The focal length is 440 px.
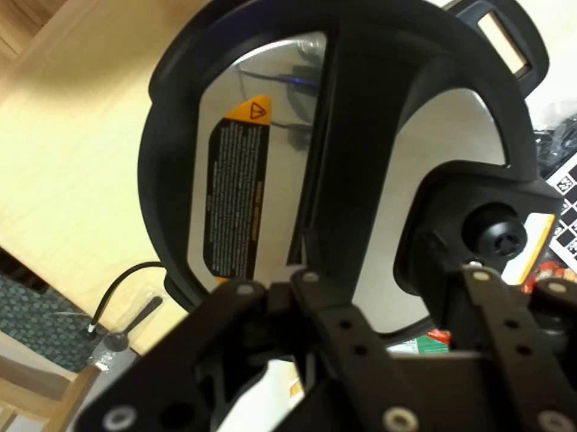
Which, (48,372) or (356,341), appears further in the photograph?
(48,372)

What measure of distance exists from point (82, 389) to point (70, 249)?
730 millimetres

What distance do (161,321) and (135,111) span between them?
0.478m

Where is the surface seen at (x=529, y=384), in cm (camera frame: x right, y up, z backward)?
(4.4, -3.1, -7.9)

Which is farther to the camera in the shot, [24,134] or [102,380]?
[102,380]

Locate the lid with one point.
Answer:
[165, 162]

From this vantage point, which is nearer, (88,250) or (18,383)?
(88,250)

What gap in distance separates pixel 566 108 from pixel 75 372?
1205mm

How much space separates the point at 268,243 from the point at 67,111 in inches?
15.08

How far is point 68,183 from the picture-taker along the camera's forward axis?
1.886 feet

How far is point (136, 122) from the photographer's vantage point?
1.768ft

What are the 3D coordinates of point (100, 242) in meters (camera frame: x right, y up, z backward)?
(-0.261, -0.037, -0.615)

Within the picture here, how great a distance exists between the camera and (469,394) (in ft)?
0.282

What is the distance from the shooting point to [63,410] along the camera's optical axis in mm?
1117

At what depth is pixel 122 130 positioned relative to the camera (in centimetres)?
54.4

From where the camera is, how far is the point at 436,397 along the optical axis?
85mm

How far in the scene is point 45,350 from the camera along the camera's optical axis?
3.544 feet

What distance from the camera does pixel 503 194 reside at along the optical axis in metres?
0.203
